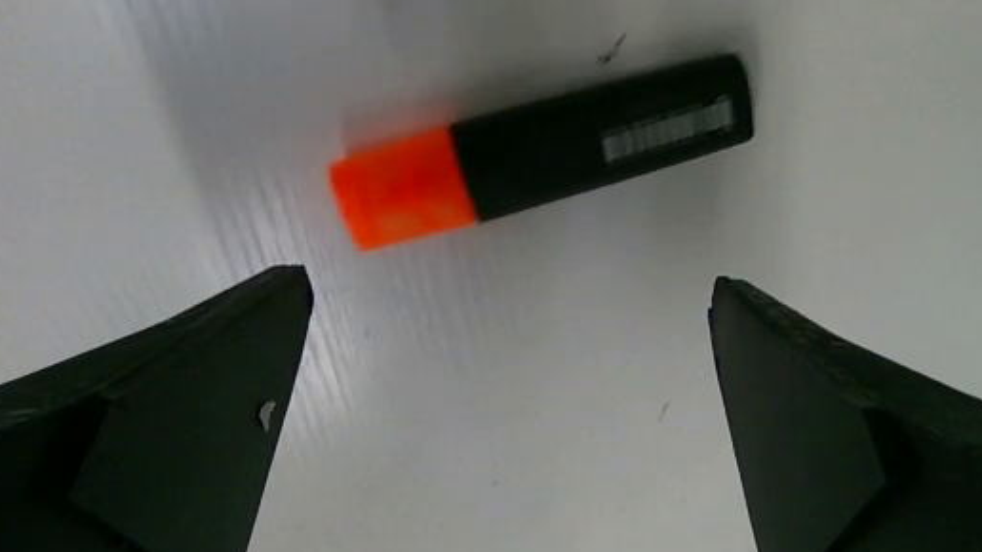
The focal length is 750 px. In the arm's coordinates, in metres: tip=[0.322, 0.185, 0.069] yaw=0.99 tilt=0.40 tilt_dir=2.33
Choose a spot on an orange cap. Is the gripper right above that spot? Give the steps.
Orange cap: pixel (402, 189)
Going straight down, the gripper lands at: (495, 196)
Gap right in the picture: about -0.023 m
Gap up in the picture: about 0.002 m
Picture right, in the arm's axes = (cos(yaw), sin(yaw)) = (cos(0.99), sin(0.99)) = (0.549, 0.836)
Picture up, in the arm's axes = (-sin(yaw), cos(yaw)) = (-0.836, 0.549)
Move = gap right * picture right + gap up * picture up = -0.023 * (0.549, 0.836) + 0.002 * (-0.836, 0.549) = (-0.014, -0.018) m
New position = tip + move = (0.322, 0.185) + (-0.014, -0.018) = (0.308, 0.167) m
Length of the move = sqrt((-0.014)^2 + (-0.018)^2) = 0.023 m
Lined up (within 0.02 m)? 0.023 >= 0.02, so no
